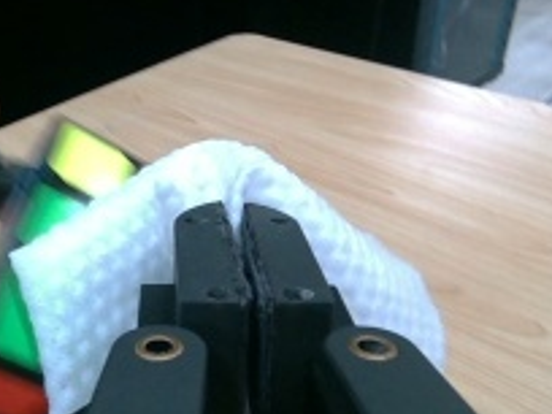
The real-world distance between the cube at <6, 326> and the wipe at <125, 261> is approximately 4 cm.
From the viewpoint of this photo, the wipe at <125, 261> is 10 cm away.
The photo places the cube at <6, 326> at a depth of 12 cm.
